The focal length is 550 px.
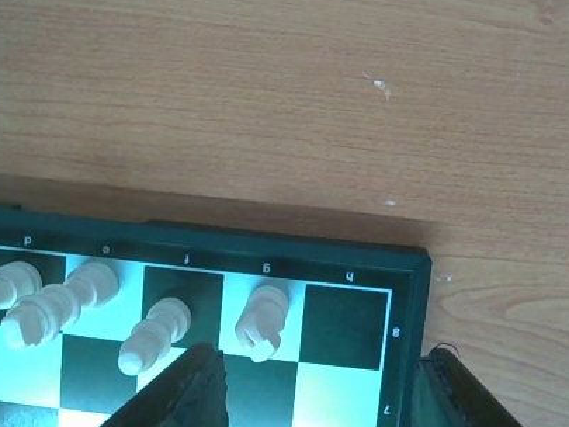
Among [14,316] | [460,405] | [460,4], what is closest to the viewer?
[460,405]

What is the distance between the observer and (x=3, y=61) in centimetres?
23.0

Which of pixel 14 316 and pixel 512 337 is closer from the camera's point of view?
pixel 14 316

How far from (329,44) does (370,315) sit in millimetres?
107

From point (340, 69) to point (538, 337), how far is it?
136 millimetres

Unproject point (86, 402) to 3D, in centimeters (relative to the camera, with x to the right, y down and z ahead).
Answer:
(-7.9, 7.6, 23.0)

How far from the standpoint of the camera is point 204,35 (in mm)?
218

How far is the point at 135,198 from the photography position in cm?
23.2

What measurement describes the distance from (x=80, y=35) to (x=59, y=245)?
0.09 m

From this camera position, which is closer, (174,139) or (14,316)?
(14,316)

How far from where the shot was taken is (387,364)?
0.21m

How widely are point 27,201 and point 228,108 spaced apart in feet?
0.31

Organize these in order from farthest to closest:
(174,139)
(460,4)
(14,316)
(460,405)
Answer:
(174,139)
(460,4)
(14,316)
(460,405)

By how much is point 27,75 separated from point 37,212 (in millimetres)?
58

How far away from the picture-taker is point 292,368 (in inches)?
8.59

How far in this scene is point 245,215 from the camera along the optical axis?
22.8 cm

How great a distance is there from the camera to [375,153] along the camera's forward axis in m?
0.22

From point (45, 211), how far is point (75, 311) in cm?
6.5

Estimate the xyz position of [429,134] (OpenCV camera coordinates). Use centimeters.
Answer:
(5.7, -3.1, 21.4)

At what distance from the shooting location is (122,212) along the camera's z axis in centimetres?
23.4

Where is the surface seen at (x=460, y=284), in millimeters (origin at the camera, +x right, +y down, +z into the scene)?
(72, 29, 222)

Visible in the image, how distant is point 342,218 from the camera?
22.3 cm
